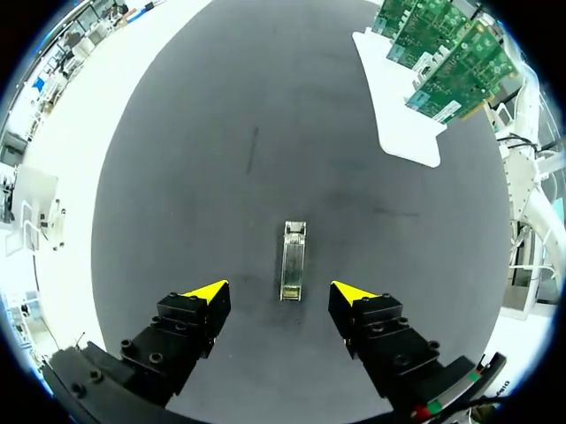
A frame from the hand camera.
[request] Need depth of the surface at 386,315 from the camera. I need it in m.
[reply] 0.063 m.
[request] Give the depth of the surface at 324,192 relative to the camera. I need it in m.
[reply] 0.140 m.
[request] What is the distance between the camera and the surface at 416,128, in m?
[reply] 0.148 m.
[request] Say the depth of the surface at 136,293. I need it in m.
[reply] 0.122 m.
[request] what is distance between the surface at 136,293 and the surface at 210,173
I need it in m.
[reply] 0.135 m.
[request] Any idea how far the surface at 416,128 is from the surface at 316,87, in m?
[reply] 0.117 m.
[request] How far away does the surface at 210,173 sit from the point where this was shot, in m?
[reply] 0.138 m.
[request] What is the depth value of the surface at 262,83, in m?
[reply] 0.151 m.
